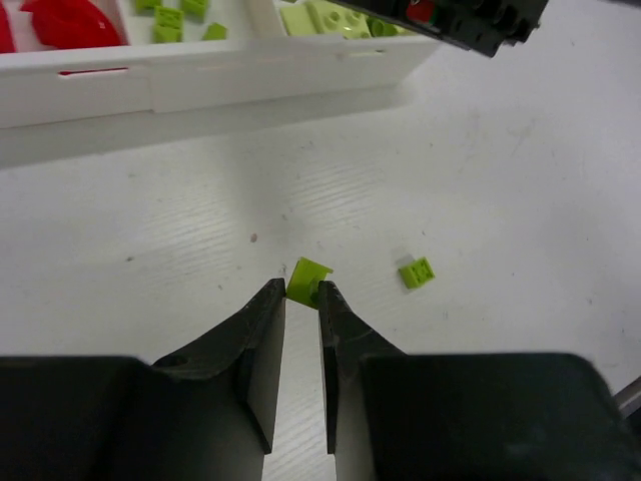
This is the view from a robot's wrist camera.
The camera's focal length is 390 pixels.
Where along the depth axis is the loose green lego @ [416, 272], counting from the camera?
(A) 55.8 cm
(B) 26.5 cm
(B) 26.5 cm
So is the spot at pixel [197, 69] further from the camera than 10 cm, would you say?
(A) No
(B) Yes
(B) Yes
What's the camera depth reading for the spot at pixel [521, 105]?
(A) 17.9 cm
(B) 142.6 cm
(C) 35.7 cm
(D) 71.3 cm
(C) 35.7 cm
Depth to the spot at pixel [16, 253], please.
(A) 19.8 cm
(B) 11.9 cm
(A) 19.8 cm
